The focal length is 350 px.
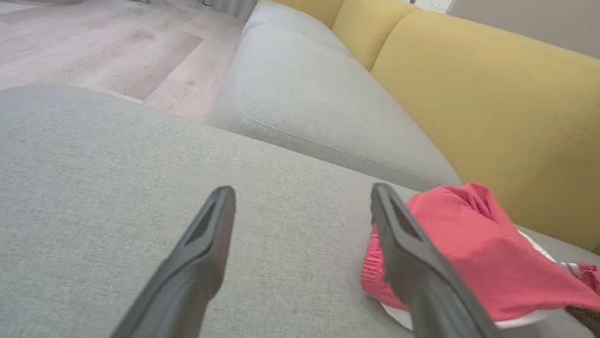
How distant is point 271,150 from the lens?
0.452 m

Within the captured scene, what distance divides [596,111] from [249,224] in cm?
70.0

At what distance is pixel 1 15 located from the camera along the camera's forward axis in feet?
4.533

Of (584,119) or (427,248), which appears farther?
(584,119)

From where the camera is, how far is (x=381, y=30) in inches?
65.63

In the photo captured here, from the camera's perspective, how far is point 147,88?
4.381ft

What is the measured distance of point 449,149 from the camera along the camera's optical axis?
92.9cm

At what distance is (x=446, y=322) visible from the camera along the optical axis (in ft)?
0.213

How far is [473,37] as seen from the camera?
1.017m

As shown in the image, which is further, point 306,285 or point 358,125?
point 358,125

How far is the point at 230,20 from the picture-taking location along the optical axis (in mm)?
3138

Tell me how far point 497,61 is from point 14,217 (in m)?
1.005

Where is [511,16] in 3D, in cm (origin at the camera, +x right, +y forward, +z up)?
(83.6, 133.6, 60.3)

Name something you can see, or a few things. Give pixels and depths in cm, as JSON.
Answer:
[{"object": "garment", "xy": [484, 249], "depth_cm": 27.9}]

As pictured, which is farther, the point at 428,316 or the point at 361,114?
the point at 361,114

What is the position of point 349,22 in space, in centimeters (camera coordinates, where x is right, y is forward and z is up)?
(32.4, 224.2, 95.9)

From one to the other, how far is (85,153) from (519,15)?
1.541 m

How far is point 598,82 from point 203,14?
2931mm
